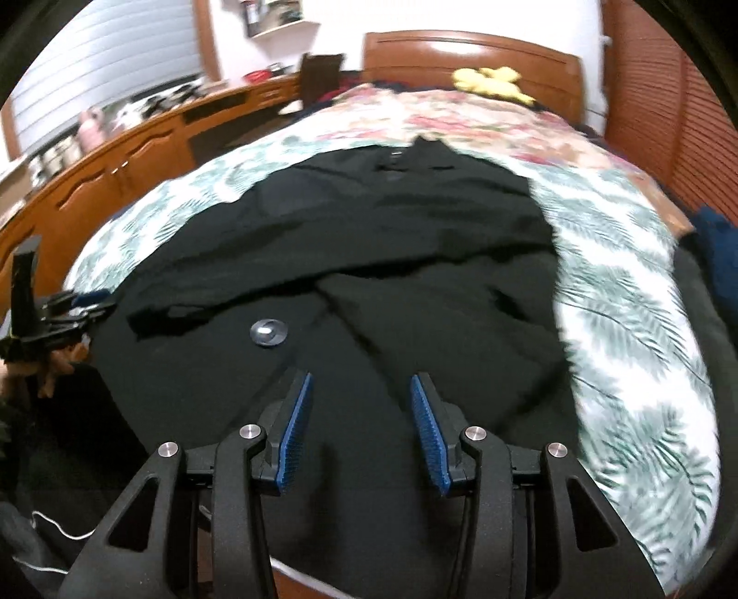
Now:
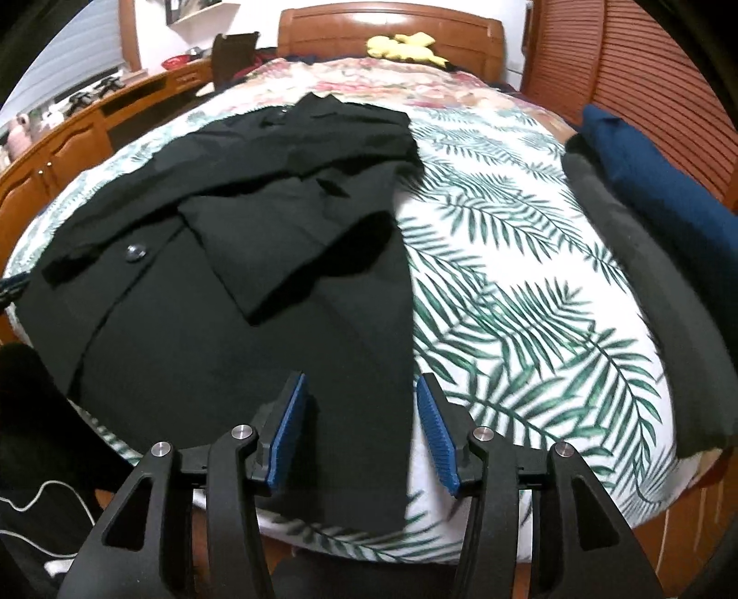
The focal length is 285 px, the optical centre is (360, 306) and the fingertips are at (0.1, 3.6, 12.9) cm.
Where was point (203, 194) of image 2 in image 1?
[351, 273]
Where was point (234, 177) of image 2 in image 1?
[386, 256]
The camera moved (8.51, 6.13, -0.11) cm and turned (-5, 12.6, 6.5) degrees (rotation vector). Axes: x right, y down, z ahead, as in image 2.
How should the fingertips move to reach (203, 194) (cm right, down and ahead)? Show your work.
In image 1: (351, 273)
Lens distortion: too large to triangulate
Estimated depth ≈ 22.4 cm
Right of the camera ≈ -14.8 cm
Down from the camera ≈ -10.5 cm
Offset = (right, down, depth) - fingertips = (-14.8, -10.5, 22.4) - (0.1, 3.6, 12.9) = (-14.9, -14.1, 9.5) cm
If I closed now, would that point be between the fingertips? no
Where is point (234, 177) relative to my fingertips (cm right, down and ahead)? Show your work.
In image 1: (386, 256)
Lens distortion: too large to triangulate
Estimated depth ≈ 23.6 cm
Right of the camera ≈ -12.2 cm
Down from the camera ≈ -12.5 cm
Offset = (right, down, depth) - fingertips = (-12.2, -12.5, 23.6) - (0.1, 3.6, 12.9) = (-12.3, -16.1, 10.7) cm
If I closed now, would that point be between the fingertips? no
